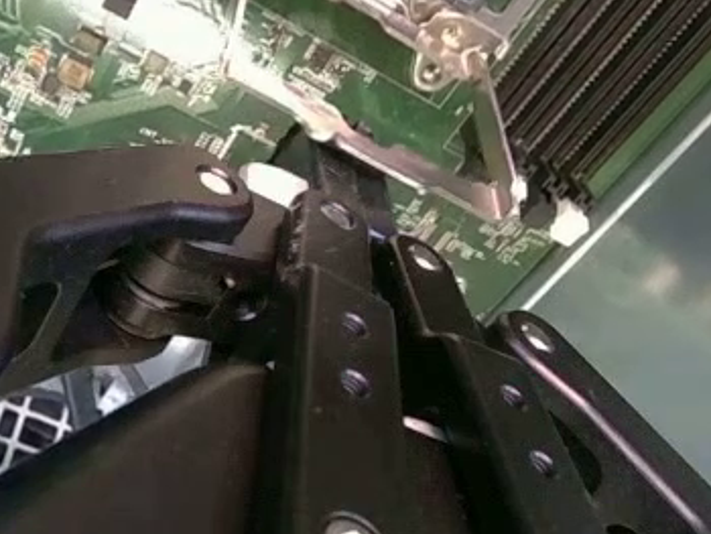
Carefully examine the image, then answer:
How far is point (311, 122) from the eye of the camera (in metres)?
0.155

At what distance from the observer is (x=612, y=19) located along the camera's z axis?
0.193 meters

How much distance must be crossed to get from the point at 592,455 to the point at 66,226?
2.84 inches

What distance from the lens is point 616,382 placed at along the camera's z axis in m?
0.201

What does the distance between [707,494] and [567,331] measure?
0.384ft

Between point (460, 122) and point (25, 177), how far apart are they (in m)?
0.140

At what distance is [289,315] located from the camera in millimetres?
93

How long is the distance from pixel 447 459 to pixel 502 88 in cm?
13.1

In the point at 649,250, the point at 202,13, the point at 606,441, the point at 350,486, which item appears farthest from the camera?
the point at 649,250

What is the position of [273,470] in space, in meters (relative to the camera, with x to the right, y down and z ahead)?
(-0.007, 0.018, 0.071)

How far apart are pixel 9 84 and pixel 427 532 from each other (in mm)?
162

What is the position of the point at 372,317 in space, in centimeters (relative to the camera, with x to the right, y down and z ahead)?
(0.2, 0.6, 9.8)

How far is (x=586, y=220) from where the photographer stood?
0.212 meters

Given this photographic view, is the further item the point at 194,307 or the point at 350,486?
the point at 194,307

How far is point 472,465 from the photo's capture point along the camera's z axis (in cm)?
8.9

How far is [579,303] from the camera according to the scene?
0.224m

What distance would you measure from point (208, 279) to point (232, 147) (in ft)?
0.346

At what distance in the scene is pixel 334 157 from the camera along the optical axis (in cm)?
14.9

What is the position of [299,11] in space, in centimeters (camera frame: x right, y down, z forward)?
(-1.3, -6.1, 18.8)

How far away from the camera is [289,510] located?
0.065 metres

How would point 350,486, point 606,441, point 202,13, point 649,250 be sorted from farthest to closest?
point 649,250 > point 202,13 > point 606,441 > point 350,486

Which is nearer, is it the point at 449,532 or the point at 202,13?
the point at 449,532

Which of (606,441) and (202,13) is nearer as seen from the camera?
(606,441)
